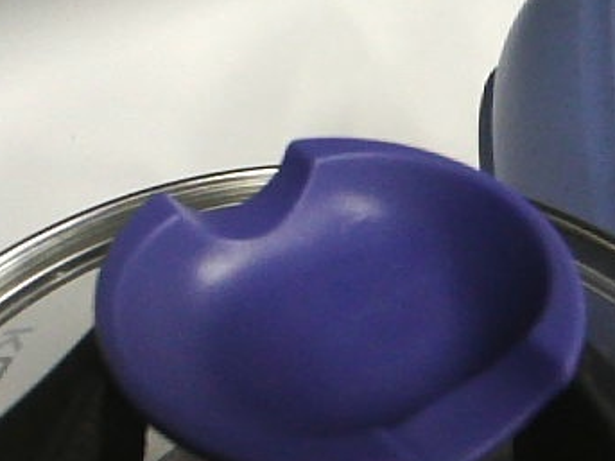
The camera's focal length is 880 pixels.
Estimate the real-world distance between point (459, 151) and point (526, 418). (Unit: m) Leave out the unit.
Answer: 0.520
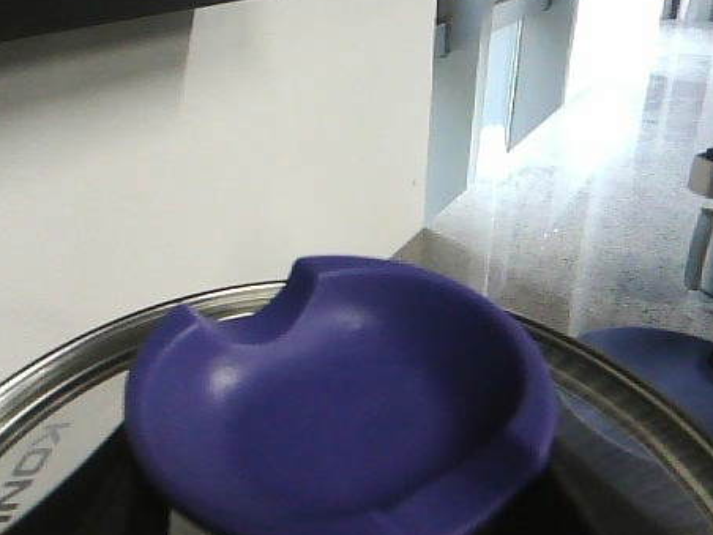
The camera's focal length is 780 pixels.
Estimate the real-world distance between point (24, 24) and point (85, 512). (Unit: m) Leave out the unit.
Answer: 0.249
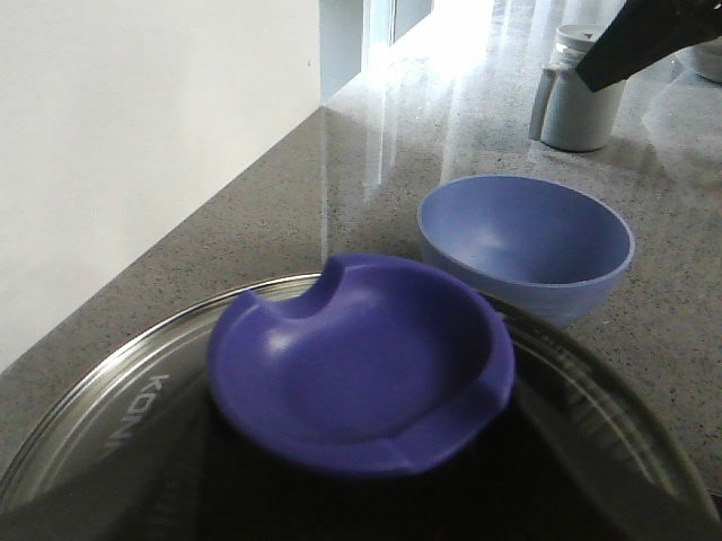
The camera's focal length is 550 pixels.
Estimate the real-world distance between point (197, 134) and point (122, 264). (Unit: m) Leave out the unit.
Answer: 0.136
